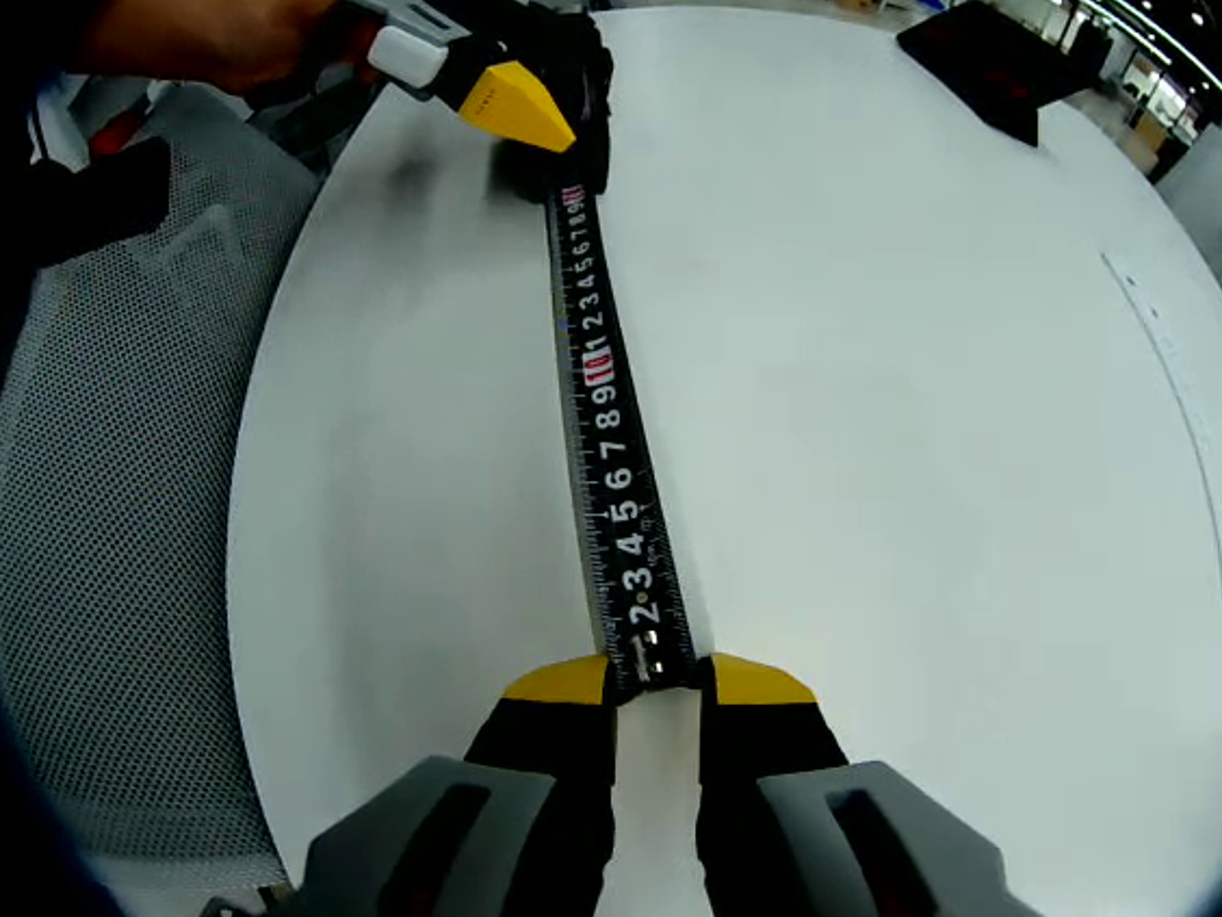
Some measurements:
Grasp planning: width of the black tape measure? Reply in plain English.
Around 2.2 centimetres, I'd say.

